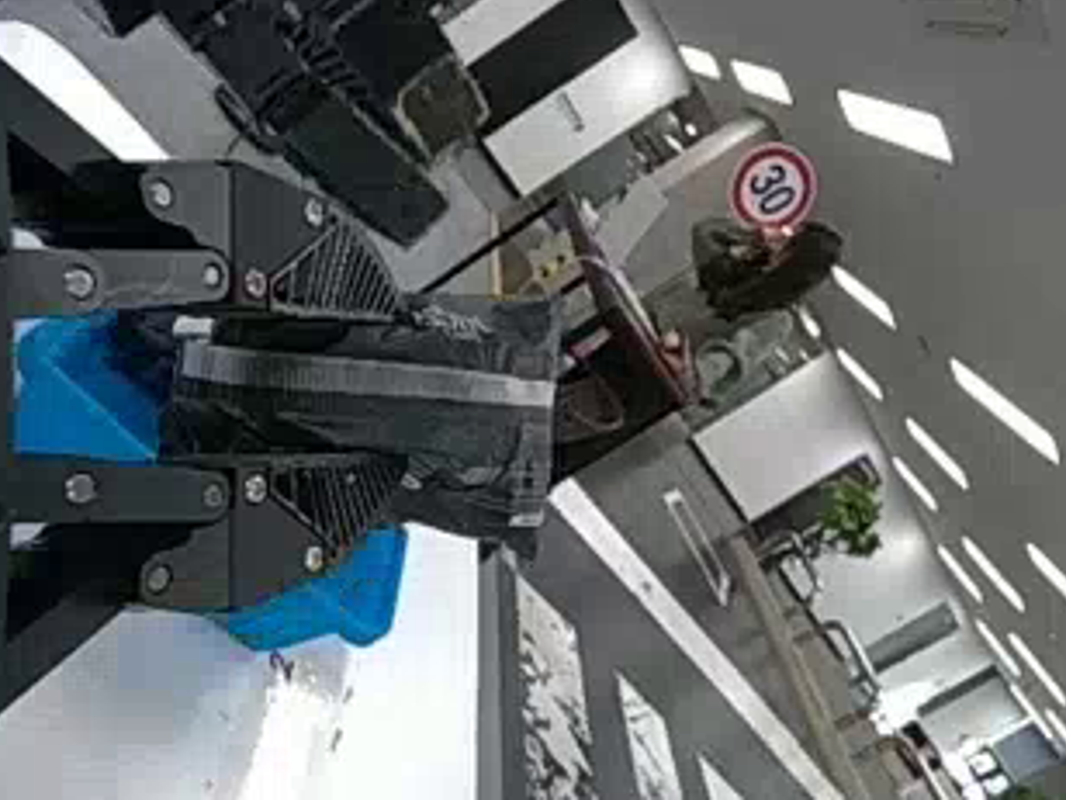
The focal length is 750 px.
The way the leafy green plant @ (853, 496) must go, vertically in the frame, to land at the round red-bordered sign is up.
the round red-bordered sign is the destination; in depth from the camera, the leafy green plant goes closer
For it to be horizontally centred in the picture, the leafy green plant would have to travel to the left.
